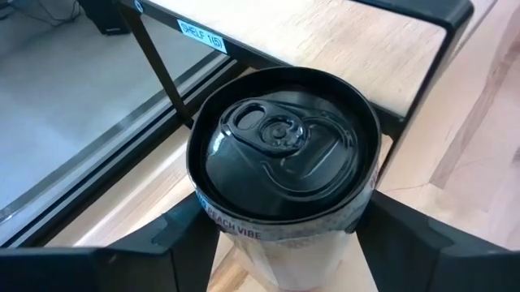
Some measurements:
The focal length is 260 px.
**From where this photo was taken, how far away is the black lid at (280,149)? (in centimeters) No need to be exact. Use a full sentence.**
Seen from the camera, the black lid at (280,149) lies at a depth of 8 centimeters.

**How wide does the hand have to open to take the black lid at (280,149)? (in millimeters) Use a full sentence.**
The black lid at (280,149) has a width of 59 millimeters.

